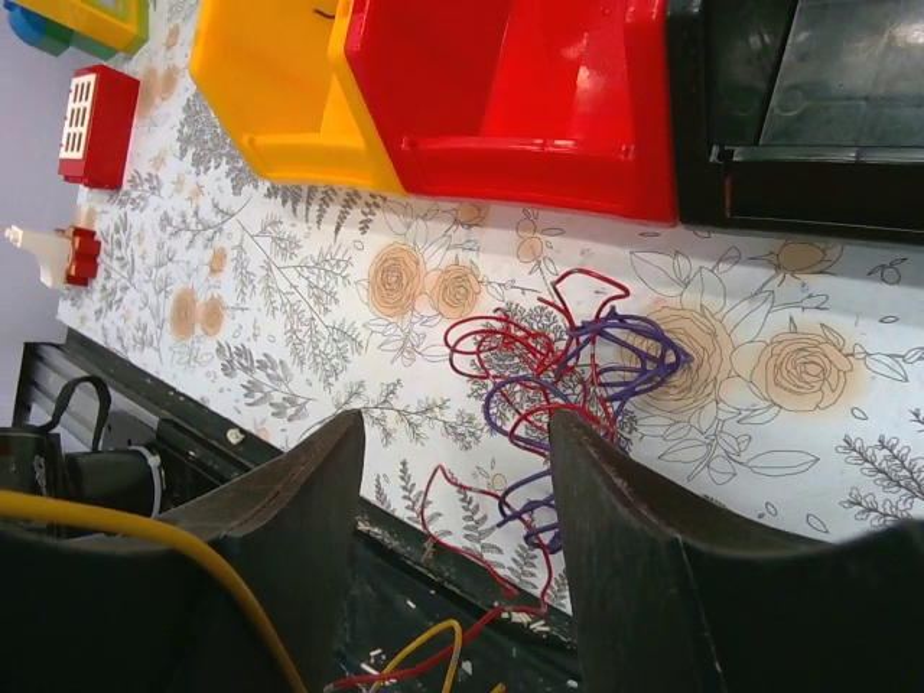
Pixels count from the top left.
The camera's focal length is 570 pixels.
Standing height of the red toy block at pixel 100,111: 0.034 m
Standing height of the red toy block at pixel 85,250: 0.017 m
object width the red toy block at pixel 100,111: 0.060 m
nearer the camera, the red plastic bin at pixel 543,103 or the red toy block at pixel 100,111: the red plastic bin
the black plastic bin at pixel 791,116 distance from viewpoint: 0.187 m
